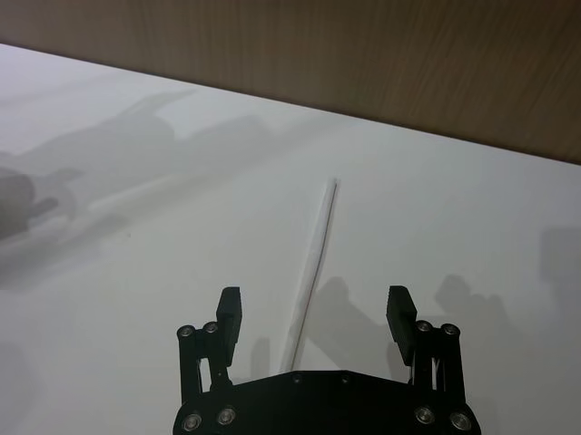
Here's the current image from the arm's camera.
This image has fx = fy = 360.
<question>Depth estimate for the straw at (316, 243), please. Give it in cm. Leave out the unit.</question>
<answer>27.6</answer>
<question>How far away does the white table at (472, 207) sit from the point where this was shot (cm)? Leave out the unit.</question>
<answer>31.8</answer>
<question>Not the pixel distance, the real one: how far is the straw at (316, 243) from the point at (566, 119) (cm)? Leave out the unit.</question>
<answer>28.3</answer>
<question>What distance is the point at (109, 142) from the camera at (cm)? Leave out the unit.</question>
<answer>33.3</answer>
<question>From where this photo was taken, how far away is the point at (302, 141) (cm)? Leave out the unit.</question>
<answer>35.9</answer>
